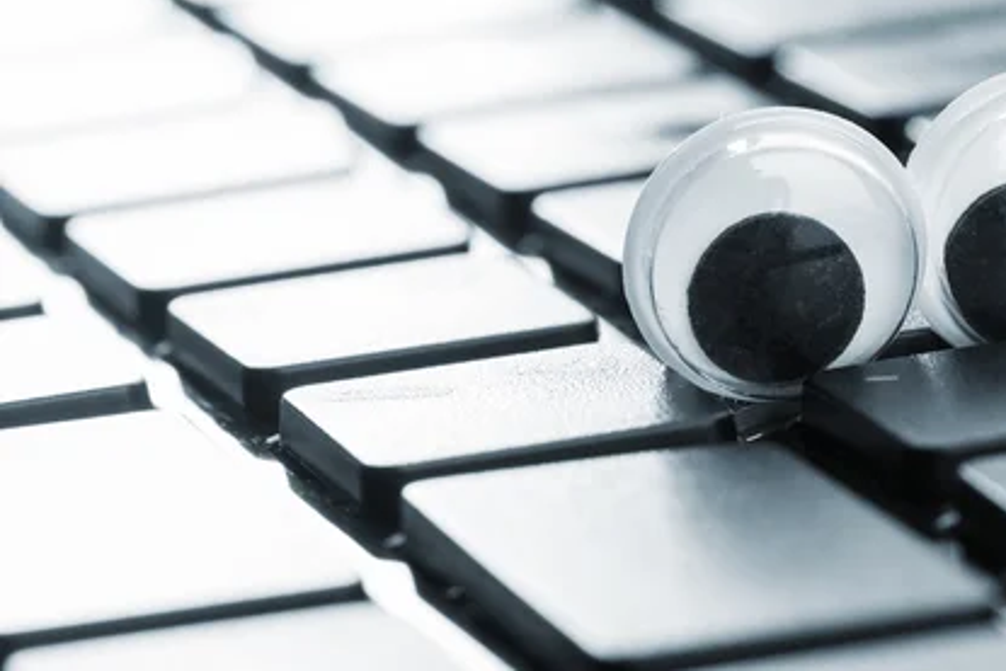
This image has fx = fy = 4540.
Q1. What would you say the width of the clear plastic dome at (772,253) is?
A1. 13 millimeters

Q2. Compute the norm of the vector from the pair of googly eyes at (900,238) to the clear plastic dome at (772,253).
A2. 6 millimeters

